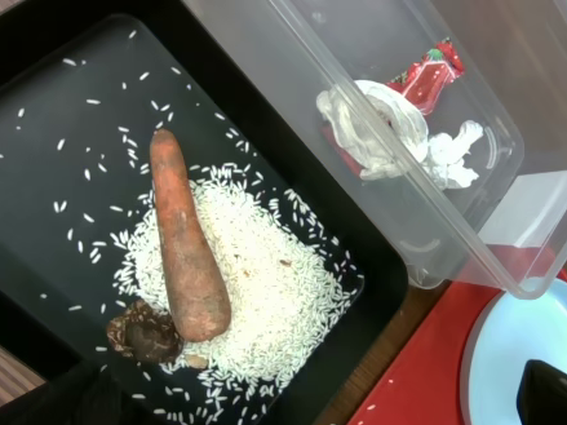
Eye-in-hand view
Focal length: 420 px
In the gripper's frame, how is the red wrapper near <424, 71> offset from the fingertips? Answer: Right 8.0 cm; up 4.3 cm; forward 26.9 cm
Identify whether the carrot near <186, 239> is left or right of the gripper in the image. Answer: Left
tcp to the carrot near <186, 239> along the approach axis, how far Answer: About 13.9 cm
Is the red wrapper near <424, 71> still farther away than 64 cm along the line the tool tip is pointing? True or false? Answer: False
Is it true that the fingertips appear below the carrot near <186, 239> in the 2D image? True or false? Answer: True
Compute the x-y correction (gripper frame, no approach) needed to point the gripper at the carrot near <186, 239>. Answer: Left 7.4 cm; down 3.4 cm
